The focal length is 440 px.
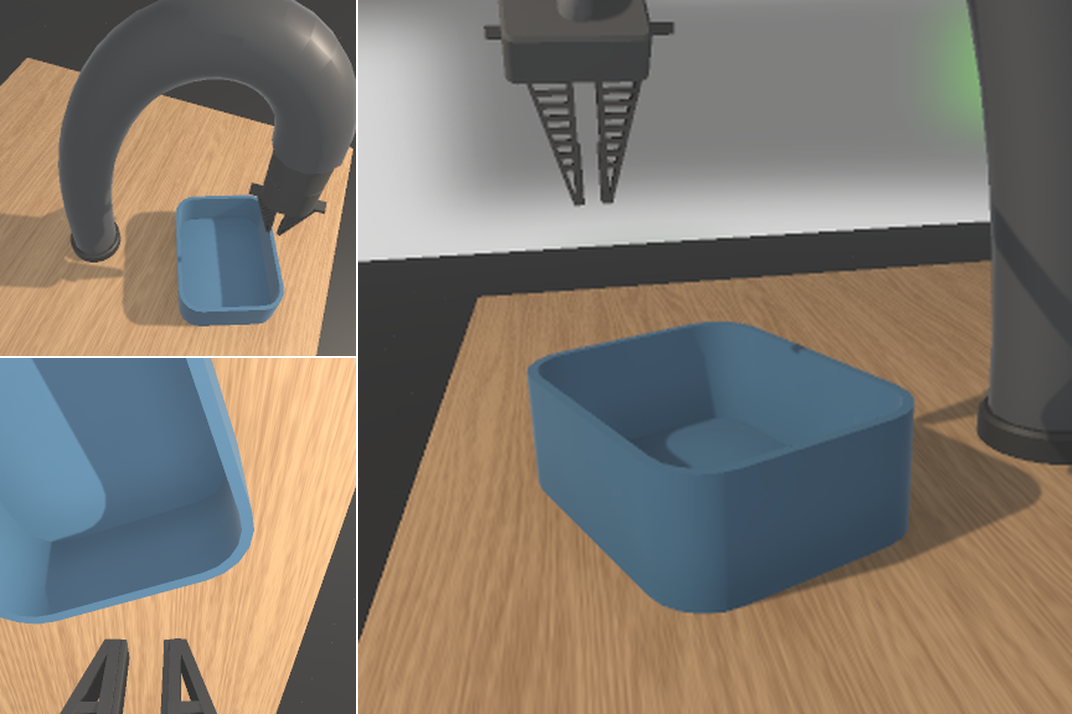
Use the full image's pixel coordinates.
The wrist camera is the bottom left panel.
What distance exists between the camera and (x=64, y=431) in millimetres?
266

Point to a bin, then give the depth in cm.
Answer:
[29, 428], 26.5 cm

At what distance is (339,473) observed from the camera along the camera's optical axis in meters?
0.28

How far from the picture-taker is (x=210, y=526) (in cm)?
26.5

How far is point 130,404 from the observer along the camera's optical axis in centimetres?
25.6

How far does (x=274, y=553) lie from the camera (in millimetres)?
323

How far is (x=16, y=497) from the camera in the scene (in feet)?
0.96

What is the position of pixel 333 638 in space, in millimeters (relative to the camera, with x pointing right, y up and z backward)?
(566, -375, -1562)

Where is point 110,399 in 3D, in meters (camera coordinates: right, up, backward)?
(-0.037, 0.076, -0.254)

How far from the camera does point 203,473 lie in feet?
0.92

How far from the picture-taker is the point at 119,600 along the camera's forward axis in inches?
9.80
